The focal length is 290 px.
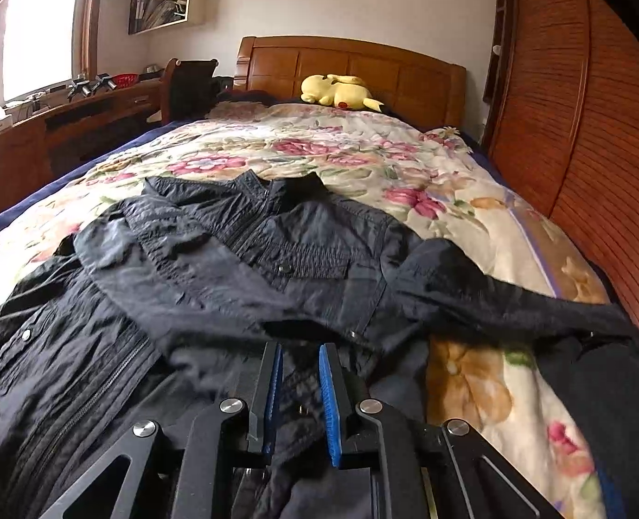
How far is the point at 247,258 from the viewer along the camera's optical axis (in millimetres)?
377

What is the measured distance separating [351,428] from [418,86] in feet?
6.099

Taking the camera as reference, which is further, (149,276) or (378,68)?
(378,68)

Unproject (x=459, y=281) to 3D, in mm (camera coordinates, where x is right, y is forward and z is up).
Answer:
(183, 344, -26)

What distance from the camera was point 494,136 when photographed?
119.5cm

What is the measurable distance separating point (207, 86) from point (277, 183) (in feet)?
4.253

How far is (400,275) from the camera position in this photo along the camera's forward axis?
1.186ft

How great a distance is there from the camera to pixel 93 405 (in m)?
0.162

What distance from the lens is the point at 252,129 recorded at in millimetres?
1075

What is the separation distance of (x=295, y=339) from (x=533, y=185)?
107.8 centimetres

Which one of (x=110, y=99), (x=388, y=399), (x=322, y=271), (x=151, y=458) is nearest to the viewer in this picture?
(x=151, y=458)

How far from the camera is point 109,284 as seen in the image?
0.910 feet

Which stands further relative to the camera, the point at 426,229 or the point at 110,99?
the point at 110,99

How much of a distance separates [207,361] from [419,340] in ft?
0.708

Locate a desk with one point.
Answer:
(71, 117)

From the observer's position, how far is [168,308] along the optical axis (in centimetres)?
25.5

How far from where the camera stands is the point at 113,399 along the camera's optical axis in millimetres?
176

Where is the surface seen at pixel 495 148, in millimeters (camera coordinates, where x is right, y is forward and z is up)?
(896, 1184, 572)
